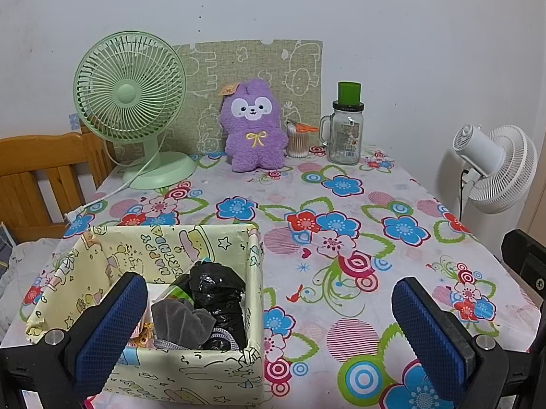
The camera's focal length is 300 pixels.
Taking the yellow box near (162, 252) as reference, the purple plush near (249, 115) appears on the right side in the photo.
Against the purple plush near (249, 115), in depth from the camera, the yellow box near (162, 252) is closer.
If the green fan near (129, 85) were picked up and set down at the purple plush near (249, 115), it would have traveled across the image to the right.
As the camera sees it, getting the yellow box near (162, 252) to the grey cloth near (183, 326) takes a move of 5 cm to the right, 4 cm down and 9 cm back.
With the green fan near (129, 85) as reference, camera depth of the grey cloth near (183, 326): closer.
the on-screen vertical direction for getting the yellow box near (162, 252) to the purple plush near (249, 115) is up
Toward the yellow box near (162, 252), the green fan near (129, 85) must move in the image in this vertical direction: down.
